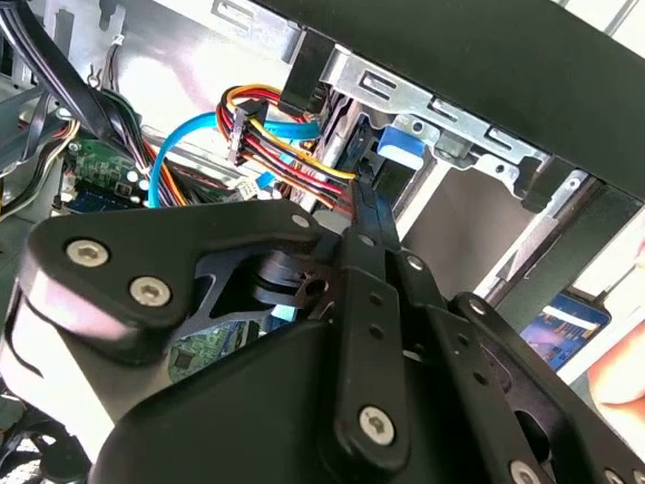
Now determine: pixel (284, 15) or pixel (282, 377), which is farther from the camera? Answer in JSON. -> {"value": "pixel (284, 15)"}
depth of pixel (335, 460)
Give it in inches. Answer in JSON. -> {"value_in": 2.4}
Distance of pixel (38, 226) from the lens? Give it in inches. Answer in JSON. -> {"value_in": 2.9}
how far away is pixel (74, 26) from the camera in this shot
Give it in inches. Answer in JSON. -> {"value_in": 8.9}
